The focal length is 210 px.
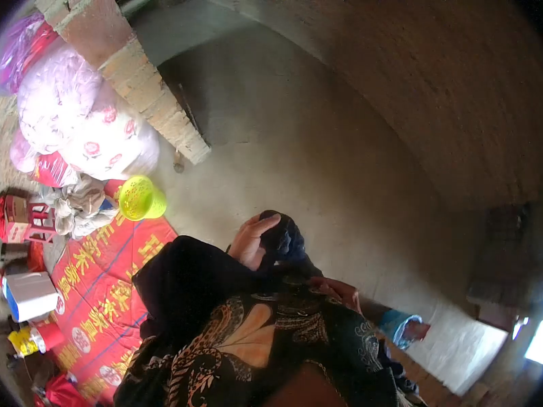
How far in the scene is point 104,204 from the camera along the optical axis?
1204mm

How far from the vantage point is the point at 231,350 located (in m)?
0.18

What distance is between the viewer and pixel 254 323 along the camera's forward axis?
0.696ft

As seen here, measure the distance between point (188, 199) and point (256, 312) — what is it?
1229mm

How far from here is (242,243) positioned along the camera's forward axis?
0.33 m

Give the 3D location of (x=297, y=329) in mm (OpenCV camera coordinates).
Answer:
(29, 144, 205)

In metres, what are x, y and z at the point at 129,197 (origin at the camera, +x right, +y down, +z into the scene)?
(-0.874, -0.044, 1.069)

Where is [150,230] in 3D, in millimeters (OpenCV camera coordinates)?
(-879, 191, 1318)

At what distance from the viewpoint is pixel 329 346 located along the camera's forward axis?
0.19m

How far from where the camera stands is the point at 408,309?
4.090 feet

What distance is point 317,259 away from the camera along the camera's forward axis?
4.357 feet

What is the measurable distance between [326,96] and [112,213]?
187.7 centimetres

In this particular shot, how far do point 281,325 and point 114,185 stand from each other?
1.58 m

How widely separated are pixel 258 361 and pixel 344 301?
0.22 meters

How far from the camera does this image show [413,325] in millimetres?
999

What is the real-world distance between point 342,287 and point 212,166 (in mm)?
1222

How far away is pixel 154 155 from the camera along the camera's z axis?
122.8cm

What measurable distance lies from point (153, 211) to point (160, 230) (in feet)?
0.72
